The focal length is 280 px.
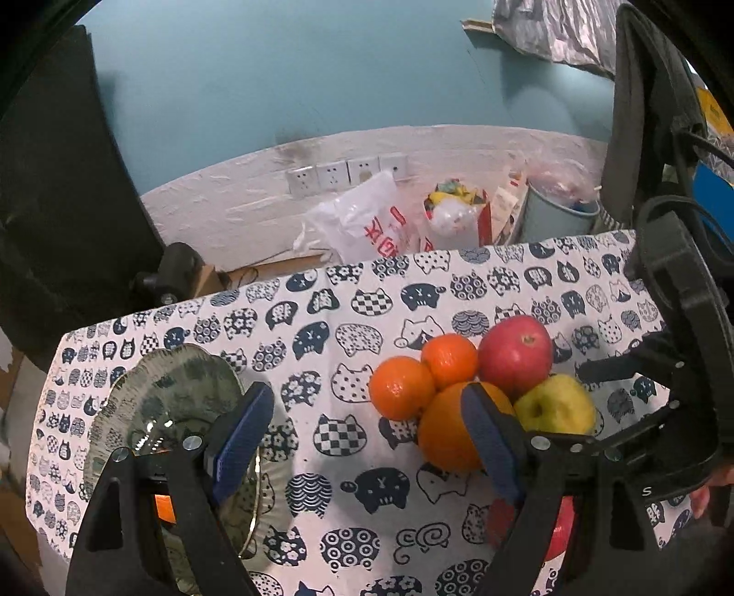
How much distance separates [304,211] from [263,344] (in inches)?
23.98

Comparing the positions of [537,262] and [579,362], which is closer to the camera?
[579,362]

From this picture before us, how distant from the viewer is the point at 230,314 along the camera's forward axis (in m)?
0.29

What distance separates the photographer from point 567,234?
0.61m

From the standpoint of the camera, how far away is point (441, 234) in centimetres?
61.9

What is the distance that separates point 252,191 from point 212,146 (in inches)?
7.39

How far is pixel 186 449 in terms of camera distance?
0.218 feet

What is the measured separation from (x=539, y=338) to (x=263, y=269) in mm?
892

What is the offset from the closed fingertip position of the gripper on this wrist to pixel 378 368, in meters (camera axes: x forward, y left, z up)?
(0.070, -0.010, -0.008)

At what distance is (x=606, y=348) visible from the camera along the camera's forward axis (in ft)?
0.75

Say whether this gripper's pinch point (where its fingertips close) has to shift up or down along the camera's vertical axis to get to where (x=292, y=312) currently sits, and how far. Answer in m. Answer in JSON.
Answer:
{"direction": "up", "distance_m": 0.032}

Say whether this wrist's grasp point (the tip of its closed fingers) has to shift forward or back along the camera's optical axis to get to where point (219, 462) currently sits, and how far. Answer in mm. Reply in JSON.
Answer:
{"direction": "back", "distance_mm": 66}

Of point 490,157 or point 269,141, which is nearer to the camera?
point 269,141

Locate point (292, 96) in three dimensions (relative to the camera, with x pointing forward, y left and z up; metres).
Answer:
(0.536, 0.182, 0.530)

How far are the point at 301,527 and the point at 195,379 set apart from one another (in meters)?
0.20

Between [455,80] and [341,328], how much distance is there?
717mm

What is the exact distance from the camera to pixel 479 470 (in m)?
0.18

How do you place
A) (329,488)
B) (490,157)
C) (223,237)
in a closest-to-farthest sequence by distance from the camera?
(329,488) < (490,157) < (223,237)

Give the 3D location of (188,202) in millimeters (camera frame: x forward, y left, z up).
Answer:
(694, 542, 329)

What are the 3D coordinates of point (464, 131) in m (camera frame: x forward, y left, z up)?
(0.632, -0.274, 0.494)

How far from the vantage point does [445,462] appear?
153 mm

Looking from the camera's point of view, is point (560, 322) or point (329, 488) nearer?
point (329, 488)

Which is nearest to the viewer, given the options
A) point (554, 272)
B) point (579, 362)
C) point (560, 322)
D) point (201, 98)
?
point (579, 362)

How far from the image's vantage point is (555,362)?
234 millimetres

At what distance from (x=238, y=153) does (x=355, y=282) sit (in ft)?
2.01

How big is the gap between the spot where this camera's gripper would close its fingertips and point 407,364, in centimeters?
7.3

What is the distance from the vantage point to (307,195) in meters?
0.75
